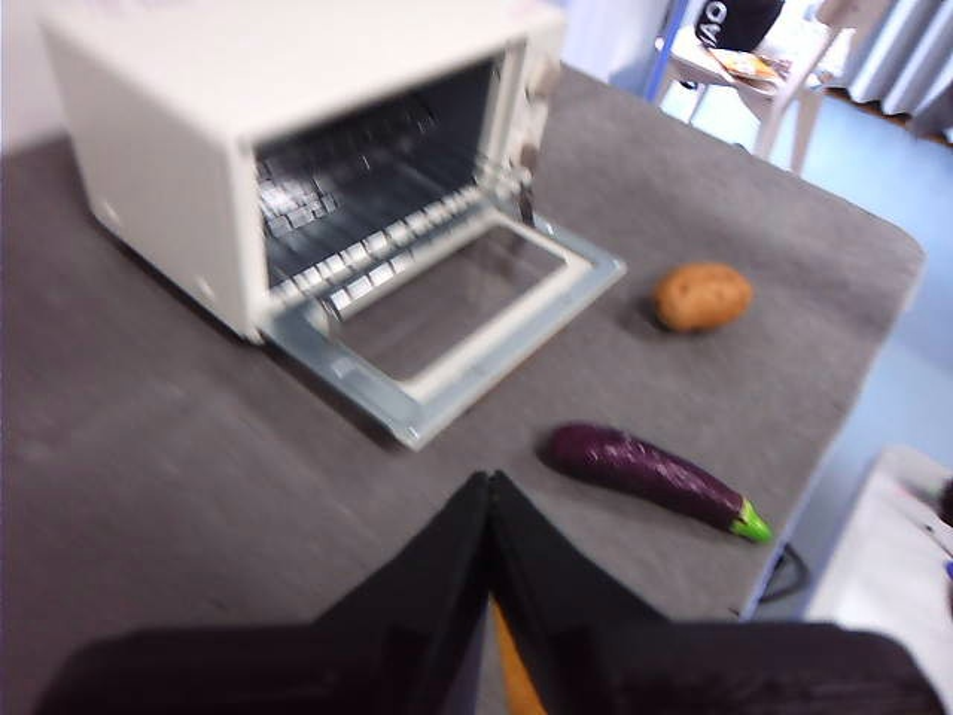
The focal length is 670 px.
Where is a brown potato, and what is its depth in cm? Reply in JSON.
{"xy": [705, 295], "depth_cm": 60.6}
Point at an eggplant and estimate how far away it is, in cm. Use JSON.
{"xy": [655, 472], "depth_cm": 48.4}
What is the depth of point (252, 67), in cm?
43.3
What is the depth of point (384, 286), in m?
0.560
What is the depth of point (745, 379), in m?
0.609
